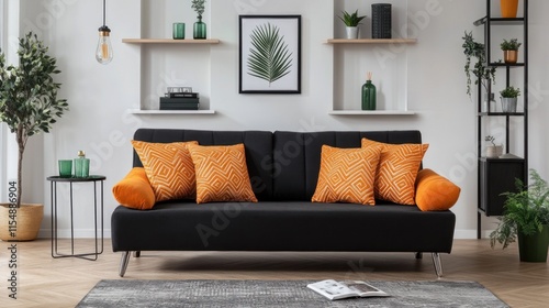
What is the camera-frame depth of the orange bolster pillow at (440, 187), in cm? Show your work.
Edge pixels: (415, 189), (460, 189)
True span across the view ~ 28.0 cm
Span in the image = 460 - 415 = 45 px
Focal length ~ 850 px
Depth = focal length * true span / span in the image = 850 * 28.0 / 45 = 528.9 cm
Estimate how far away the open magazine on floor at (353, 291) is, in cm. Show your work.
Edge pixels: (310, 289), (381, 290)
True span across the view ~ 34.7 cm
Span in the image = sqrt((381 - 310)**2 + (290 - 289)**2) = 71 px
Depth = focal length * true span / span in the image = 850 * 34.7 / 71 = 415.4 cm
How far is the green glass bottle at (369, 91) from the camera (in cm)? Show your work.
Edge pixels: (368, 72), (368, 110)
True span across the view ~ 31.4 cm
Span in the image = 110 - 72 = 38 px
Depth = focal length * true span / span in the image = 850 * 31.4 / 38 = 702.4 cm
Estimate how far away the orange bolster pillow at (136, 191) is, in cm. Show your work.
Edge pixels: (111, 190), (153, 190)
True span across the view ~ 25.5 cm
Span in the image = 153 - 111 = 42 px
Depth = focal length * true span / span in the image = 850 * 25.5 / 42 = 516.1 cm
